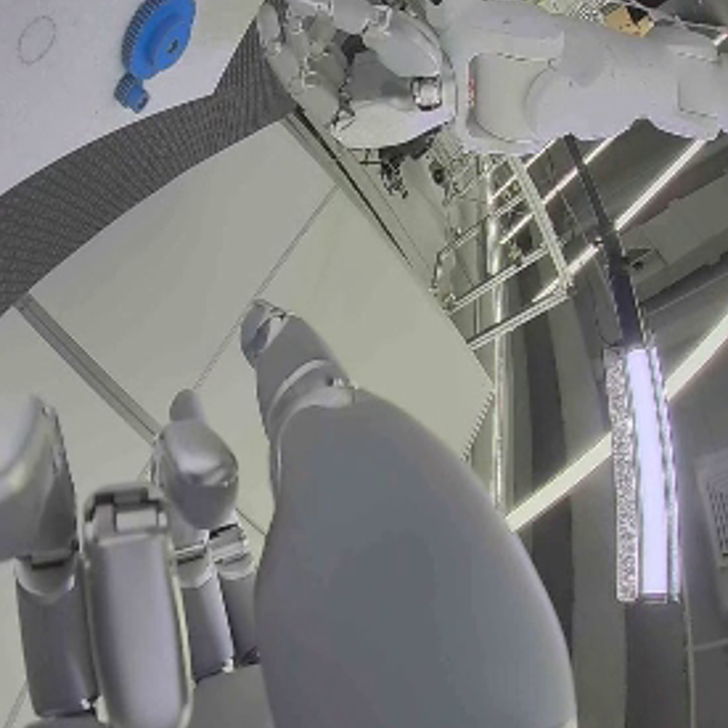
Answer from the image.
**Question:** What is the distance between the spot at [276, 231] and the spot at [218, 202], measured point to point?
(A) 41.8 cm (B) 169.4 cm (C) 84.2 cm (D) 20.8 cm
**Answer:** (D)

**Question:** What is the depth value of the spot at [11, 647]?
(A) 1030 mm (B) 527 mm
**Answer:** (B)

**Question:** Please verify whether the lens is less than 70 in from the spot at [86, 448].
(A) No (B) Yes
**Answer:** (B)

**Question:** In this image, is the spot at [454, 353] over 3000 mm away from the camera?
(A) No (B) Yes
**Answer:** (A)

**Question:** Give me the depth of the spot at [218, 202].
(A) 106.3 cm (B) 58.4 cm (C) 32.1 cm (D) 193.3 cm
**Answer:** (A)

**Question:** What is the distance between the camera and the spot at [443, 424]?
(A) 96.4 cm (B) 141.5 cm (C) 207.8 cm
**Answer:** (B)

